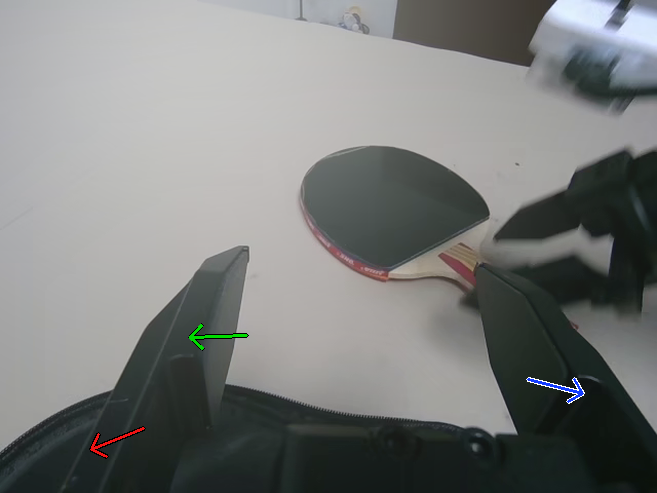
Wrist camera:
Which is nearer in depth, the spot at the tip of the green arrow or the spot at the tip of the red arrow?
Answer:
Looks like the spot at the tip of the red arrow.
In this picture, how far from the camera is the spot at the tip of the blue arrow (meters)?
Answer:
0.079 m.
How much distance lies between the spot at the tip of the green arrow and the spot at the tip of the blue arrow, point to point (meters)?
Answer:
~0.078 m
